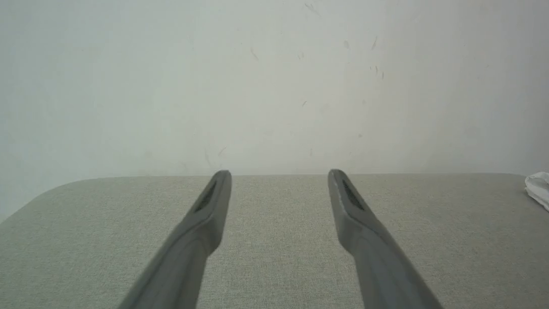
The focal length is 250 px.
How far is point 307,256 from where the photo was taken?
0.296 meters

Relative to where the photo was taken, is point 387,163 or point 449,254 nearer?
point 449,254

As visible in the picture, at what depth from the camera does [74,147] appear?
608 mm

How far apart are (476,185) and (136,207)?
24.97 inches

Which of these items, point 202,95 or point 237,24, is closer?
point 237,24

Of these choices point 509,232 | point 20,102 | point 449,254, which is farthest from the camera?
point 20,102

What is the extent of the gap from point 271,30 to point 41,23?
0.460 metres

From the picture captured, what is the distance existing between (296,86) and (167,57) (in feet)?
0.929

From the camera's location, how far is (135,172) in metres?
0.643

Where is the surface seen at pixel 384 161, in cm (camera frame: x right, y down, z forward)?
(30.2, 2.1, 66.4)

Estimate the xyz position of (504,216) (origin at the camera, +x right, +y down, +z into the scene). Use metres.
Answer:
(0.375, 0.103, 0.375)

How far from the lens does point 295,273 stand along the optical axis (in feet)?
0.903

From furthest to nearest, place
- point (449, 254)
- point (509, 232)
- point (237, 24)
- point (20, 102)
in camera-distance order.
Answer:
1. point (20, 102)
2. point (237, 24)
3. point (509, 232)
4. point (449, 254)

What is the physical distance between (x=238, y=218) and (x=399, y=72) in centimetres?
48.5

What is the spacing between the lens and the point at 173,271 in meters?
0.063

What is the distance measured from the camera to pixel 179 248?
0.227ft

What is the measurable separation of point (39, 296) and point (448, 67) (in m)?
0.803

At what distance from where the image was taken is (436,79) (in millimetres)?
565

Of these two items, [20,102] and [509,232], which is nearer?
[509,232]

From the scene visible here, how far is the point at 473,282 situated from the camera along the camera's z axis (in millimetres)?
263

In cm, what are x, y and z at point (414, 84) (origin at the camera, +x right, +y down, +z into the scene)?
(33.8, -17.0, 56.9)

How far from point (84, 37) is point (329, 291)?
2.067ft

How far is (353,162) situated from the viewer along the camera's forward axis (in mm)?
660
